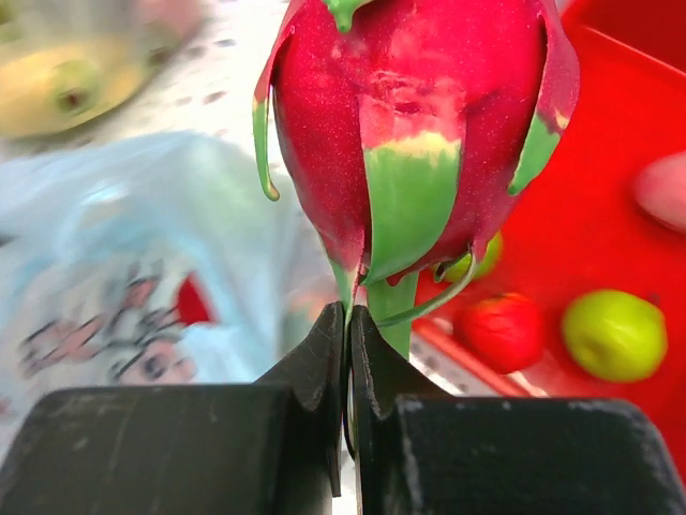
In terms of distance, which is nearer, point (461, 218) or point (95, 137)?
point (461, 218)

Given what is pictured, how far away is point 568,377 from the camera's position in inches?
14.91

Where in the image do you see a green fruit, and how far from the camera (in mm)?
[613, 334], 330 mm

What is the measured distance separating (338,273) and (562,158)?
399 millimetres

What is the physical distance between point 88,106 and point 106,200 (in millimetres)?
297

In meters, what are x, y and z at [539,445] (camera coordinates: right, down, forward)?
(0.014, 0.013, 0.031)

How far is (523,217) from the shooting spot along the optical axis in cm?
42.4

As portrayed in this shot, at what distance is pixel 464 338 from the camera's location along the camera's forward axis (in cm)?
35.6

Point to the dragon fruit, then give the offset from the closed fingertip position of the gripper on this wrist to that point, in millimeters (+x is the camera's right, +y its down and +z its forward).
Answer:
(418, 129), offset (16, -48, -55)

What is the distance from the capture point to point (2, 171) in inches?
9.20

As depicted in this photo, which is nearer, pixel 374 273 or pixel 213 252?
pixel 374 273

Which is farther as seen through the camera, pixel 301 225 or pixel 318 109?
pixel 301 225

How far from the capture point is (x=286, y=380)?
0.270 ft

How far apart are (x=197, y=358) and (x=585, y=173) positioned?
40.8 centimetres

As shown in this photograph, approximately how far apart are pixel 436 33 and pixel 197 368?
25.4 centimetres

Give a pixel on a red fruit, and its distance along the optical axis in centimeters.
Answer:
(503,332), 33.4 centimeters

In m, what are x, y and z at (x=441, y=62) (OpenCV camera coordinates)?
(0.019, -0.044, 0.091)

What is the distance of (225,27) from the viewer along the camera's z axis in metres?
0.524

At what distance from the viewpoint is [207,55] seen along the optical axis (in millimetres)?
513

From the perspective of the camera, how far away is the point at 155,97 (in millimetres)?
501
